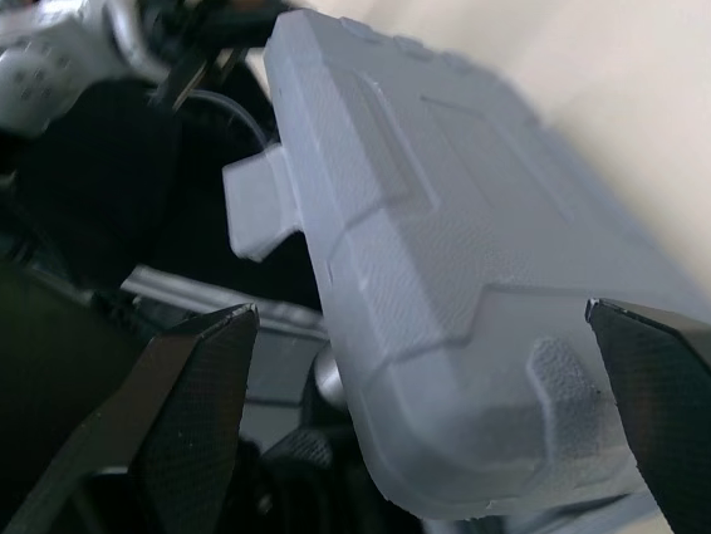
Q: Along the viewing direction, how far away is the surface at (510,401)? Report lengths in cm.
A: ~8.7cm
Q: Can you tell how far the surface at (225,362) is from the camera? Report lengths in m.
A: ~0.084m
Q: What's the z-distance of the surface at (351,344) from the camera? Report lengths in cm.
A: ~11.4cm
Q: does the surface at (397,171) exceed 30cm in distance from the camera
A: no
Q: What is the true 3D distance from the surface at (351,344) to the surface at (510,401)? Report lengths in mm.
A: ~40mm
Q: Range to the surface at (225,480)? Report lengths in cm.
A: ~8.5cm
